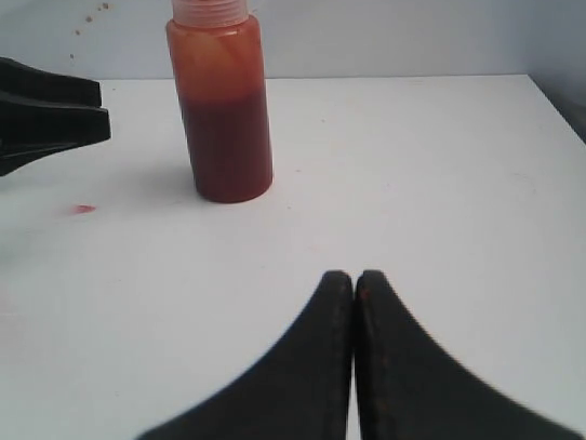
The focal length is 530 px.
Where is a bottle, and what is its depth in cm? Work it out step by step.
Pixel: (222, 112)
Endpoints: (175, 82), (264, 70)
Apparent size = sqrt((264 - 175)**2 + (82 - 70)**2) = 90 px
Physical size ~ 7.3 cm
Distance from the camera = focal length * physical size / apparent size = 530 * 7.3 / 90 = 43.0 cm
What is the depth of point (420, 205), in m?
0.461
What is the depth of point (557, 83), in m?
0.699
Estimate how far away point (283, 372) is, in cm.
7.4
